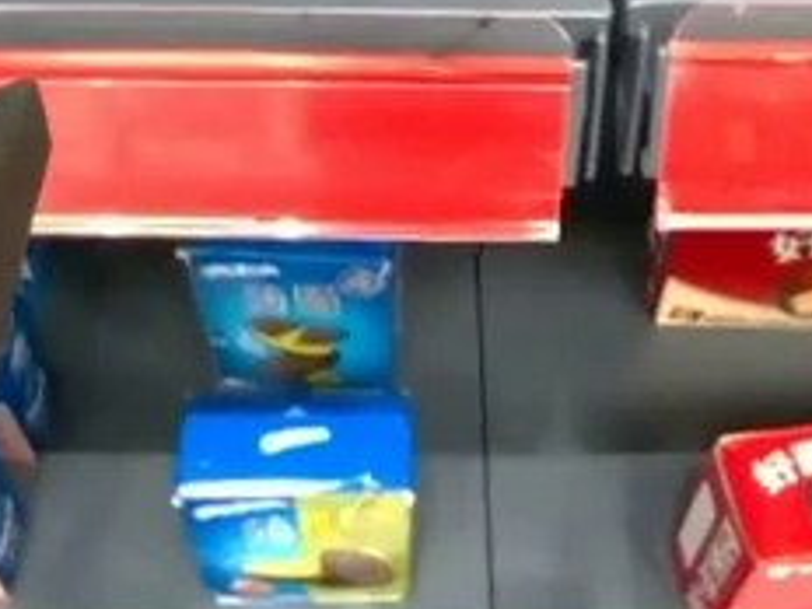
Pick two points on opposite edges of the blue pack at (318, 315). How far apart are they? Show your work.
True span ≈ 9.6 cm
Opposite edges: (201, 315), (397, 315)
Span in the image = 397 − 201 = 196 px
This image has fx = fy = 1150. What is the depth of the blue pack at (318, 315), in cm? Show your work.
Distance = focal length × true span / span in the image = 1150 × 9.6 / 196 = 56.3 cm
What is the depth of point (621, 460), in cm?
62.1
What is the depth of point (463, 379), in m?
0.648
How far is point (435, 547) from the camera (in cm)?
59.1
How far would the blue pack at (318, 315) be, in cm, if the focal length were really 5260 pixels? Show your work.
Distance = focal length × true span / span in the image = 5260 × 9.6 / 196 = 257.6 cm
